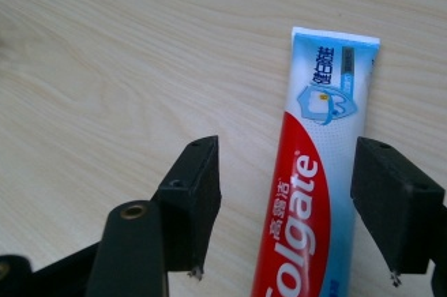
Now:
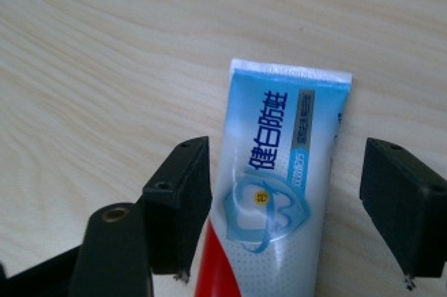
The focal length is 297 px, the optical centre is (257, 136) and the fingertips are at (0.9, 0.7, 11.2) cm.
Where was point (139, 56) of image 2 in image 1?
[218, 30]
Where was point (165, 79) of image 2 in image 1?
[240, 45]
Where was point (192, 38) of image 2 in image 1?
[259, 19]
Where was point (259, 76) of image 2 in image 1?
[314, 38]
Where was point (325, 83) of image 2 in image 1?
[361, 43]
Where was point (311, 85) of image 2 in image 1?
[351, 44]
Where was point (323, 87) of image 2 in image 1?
[360, 46]
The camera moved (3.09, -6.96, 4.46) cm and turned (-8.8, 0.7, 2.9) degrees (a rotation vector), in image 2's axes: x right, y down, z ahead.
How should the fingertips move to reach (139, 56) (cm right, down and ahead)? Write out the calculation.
Match in image 1: (218, 30)
Lens distortion: small
With the camera's turn undone = (218, 30) rotated by (8.8, -0.7, -2.9) degrees = (204, -23)
Parallax in y = -23 - 56 = -79 px
Pixels from centre = -23 - 136 = -159 px
Depth = (focal length × move down - pixels from centre × move ahead) / parallax = (297 × (-6.96) - (-159) × 4.46) / (-79) = (-2067.12 - (-709.14)) / (-79) = -1357.98 / (-79) = 17.2 cm
Right of the camera = (x - centre x) × depth / focal length = (139 - 257) × 17.2 / 297 = -6.8 cm
Down from the camera = (y - centre y) × depth / focal length = (56 - 136) × 17.2 / 297 = -4.6 cm
Offset = (right, down, depth) - fingertips = (-6.8, -4.6, 17.2) - (0.9, 0.7, 11.2) = (-7.7, -5.3, 6.0) cm
If I closed now, would that point be between the fingertips? no
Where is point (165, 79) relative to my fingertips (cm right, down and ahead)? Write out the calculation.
Match in image 1: (240, 45)
Lens distortion: small
With the camera's turn undone = (240, 45) rotated by (8.8, -0.7, -2.9) degrees = (229, -7)
Parallax in y = -7 - 79 = -86 px
Pixels from centre = -7 - 136 = -143 px
Depth = (focal length × move down - pixels from centre × move ahead) / parallax = (297 × (-6.96) - (-143) × 4.46) / (-86) = (-2067.12 - (-637.78)) / (-86) = -1429.34 / (-86) = 16.6 cm
Right of the camera = (x - centre x) × depth / focal length = (165 - 257) × 16.6 / 297 = -5.1 cm
Down from the camera = (y - centre y) × depth / focal length = (79 - 136) × 16.6 / 297 = -3.2 cm
Offset = (right, down, depth) - fingertips = (-5.1, -3.2, 16.6) - (0.9, 0.7, 11.2) = (-6.0, -3.9, 5.4) cm
If I closed now, would that point be between the fingertips? no
